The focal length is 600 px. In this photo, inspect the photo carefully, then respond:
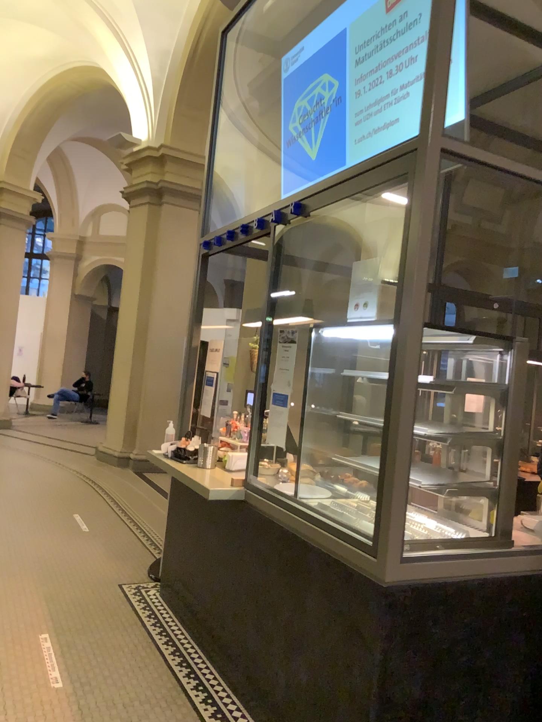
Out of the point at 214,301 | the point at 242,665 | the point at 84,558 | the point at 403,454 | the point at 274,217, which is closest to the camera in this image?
the point at 403,454

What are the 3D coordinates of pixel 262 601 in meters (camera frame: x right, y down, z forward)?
(-0.04, 1.17, 2.85)

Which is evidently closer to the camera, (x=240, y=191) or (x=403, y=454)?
(x=403, y=454)

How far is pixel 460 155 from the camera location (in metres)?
2.29

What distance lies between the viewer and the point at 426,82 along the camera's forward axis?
7.11 ft

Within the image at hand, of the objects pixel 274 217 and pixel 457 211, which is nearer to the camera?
pixel 457 211

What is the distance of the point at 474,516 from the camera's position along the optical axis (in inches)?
105

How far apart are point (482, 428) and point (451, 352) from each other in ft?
1.42

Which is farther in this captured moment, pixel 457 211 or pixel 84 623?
pixel 84 623

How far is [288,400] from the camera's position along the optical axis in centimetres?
301

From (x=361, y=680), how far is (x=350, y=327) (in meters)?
1.38

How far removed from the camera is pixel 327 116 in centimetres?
368

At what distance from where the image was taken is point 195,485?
11.1ft

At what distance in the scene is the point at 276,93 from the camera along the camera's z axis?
4328 millimetres

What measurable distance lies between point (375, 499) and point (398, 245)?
1.02 metres

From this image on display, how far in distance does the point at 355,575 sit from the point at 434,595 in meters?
0.30

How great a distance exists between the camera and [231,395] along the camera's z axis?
13.7ft

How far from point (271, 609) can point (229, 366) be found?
1.84 meters

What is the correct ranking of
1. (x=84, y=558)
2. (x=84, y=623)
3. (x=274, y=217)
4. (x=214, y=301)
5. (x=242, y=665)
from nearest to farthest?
(x=242, y=665) → (x=274, y=217) → (x=84, y=623) → (x=214, y=301) → (x=84, y=558)

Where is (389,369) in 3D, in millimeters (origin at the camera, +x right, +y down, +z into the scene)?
(430, 59, 2166)

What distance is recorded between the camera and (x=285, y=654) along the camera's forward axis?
103 inches

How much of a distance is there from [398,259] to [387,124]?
1.24 meters

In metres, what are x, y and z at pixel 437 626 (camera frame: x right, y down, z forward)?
(0.62, 1.00, 2.21)
